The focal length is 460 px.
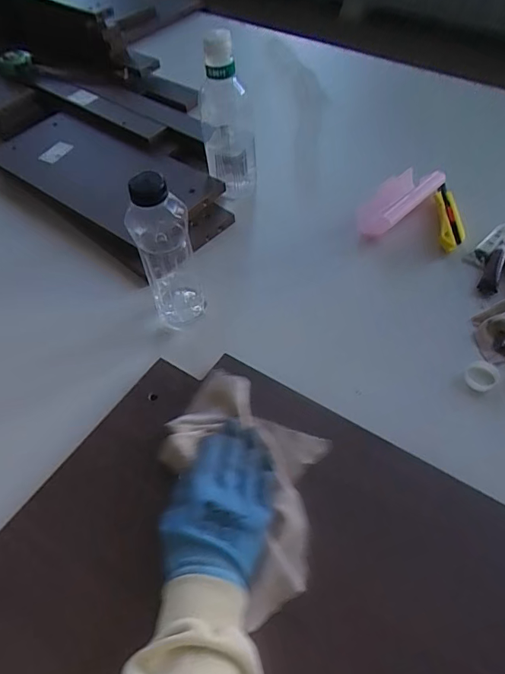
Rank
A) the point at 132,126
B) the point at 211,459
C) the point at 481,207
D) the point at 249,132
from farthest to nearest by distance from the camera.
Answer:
1. the point at 481,207
2. the point at 132,126
3. the point at 249,132
4. the point at 211,459

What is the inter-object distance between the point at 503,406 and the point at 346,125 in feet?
2.394

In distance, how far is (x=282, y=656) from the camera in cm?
42.5

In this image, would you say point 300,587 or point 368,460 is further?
point 368,460

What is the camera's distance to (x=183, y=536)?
0.418m

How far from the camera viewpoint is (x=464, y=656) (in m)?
0.419

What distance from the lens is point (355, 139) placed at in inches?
40.15

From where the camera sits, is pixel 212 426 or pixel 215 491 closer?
pixel 215 491

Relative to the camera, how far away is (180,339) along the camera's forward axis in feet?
2.143

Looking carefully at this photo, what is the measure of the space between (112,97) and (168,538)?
0.925 metres

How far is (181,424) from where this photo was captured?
20.70 inches

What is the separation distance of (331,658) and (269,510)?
0.142m

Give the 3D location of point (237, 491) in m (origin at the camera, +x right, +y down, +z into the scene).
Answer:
(-0.015, 0.153, 0.458)

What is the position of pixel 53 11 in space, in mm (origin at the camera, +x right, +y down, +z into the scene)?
(-460, -753, 1063)

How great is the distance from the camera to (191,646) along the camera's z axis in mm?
330

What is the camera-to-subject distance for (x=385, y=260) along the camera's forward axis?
2.311ft

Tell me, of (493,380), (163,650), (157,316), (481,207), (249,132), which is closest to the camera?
(163,650)

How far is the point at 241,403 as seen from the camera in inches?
21.22

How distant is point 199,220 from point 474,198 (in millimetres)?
1033

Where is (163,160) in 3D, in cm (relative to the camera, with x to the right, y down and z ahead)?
(-16.2, -32.2, 84.1)

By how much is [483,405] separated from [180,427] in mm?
360

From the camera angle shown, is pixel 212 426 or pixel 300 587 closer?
pixel 300 587

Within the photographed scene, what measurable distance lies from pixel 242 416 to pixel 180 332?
0.184 meters
